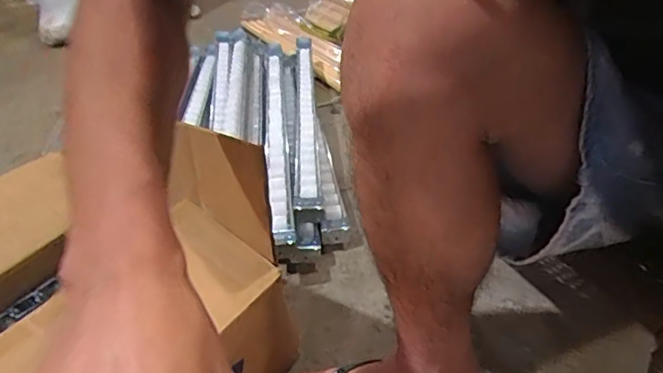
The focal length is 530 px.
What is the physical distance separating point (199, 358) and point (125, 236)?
67 mm

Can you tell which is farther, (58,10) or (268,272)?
(58,10)

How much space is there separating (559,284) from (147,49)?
0.62m

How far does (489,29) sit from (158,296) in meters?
0.20

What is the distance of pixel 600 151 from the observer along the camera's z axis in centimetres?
36.6

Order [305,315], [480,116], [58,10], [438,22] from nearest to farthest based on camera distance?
[438,22] < [480,116] < [305,315] < [58,10]

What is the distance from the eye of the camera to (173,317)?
0.22m

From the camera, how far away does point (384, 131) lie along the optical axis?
0.967 feet

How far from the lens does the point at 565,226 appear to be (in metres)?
0.39

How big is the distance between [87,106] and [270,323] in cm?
29.4

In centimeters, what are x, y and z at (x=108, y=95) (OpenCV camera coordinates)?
(-12.9, -5.3, 30.4)

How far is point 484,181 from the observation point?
342 mm

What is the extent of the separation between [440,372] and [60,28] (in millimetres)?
2599

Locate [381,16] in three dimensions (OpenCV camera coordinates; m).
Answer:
(0.026, -0.086, 0.267)

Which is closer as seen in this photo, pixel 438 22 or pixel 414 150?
pixel 438 22

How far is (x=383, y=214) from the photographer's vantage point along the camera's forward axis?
354 millimetres

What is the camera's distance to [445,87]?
26.7 centimetres

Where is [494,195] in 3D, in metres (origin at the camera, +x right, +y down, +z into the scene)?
(0.110, 0.006, 0.356)

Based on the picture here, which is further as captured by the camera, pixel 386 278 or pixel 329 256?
pixel 329 256

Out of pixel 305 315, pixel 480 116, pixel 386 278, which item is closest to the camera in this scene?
pixel 480 116

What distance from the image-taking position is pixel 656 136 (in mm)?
385

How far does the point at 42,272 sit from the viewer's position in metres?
0.62

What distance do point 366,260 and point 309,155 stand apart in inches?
8.61
